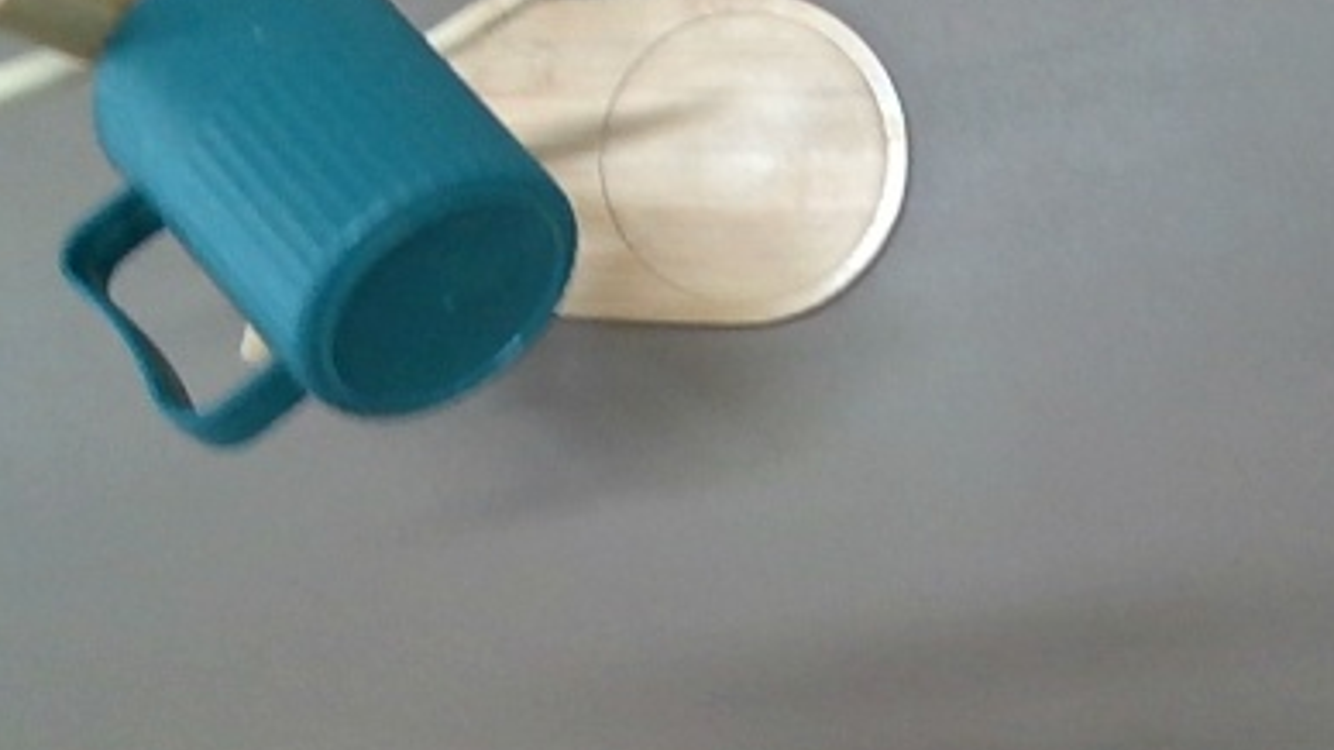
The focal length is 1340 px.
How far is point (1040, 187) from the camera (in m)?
0.540
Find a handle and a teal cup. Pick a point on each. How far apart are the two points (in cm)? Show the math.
Handle: pixel (128, 218), depth ≈ 33.9 cm
Teal cup: pixel (290, 132), depth ≈ 29.6 cm
Offset in the image plane ≈ 6.0 cm
Depth offset = 33.9 − 29.6 = 4.3 cm
Straight-line distance = √(offset in the image plane² + depth offset²) = √(6.0² + 4.3²) = 7.4 cm
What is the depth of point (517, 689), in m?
0.576
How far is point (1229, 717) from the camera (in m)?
0.545
